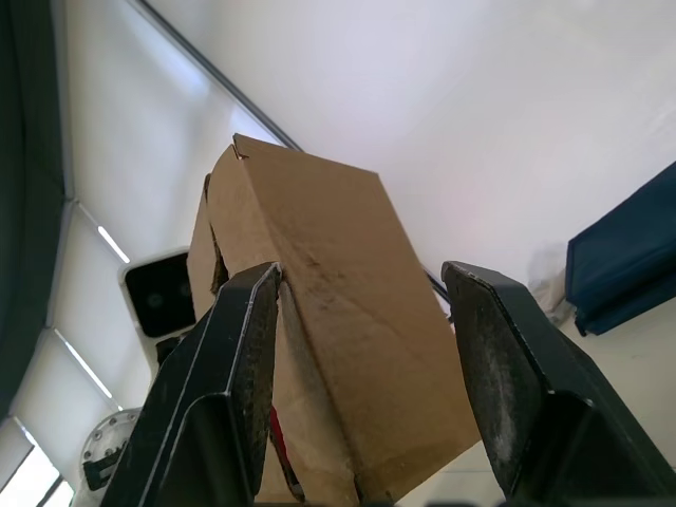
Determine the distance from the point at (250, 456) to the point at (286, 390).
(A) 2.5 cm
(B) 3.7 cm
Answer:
B
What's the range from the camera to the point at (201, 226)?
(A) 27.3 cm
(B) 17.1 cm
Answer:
B
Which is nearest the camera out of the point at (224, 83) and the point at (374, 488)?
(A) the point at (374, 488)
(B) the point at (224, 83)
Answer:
A
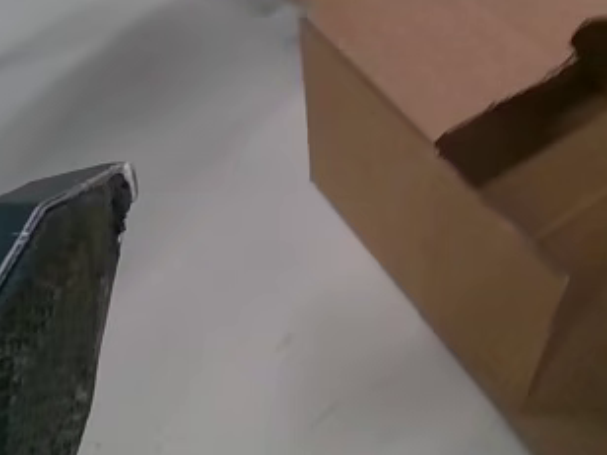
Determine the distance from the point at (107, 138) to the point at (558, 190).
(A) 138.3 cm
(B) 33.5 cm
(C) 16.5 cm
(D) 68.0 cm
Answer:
C
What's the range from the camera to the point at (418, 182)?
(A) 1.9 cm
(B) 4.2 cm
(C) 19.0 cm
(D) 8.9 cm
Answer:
C
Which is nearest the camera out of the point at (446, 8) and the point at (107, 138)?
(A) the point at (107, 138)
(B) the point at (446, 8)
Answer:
B
